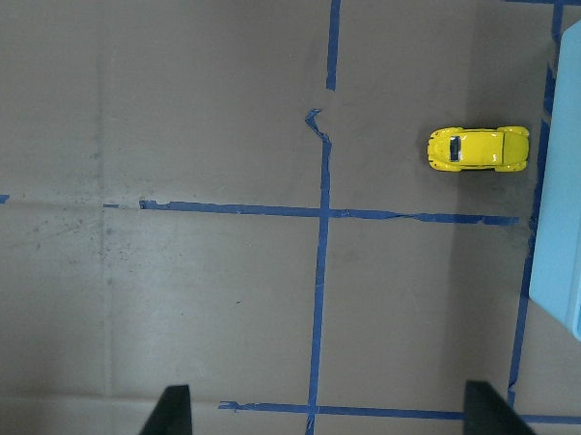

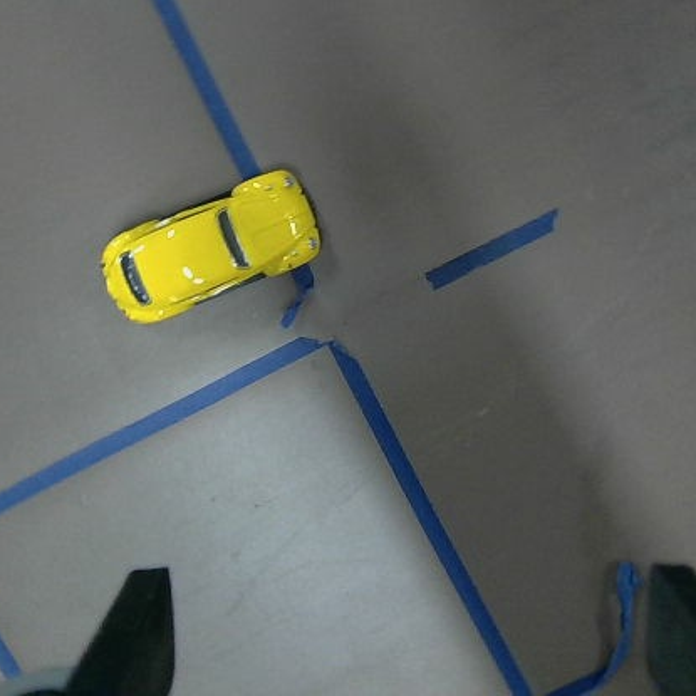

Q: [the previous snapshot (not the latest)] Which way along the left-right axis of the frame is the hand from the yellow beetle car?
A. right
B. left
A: B.
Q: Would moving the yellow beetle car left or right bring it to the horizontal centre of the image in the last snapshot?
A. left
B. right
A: B.
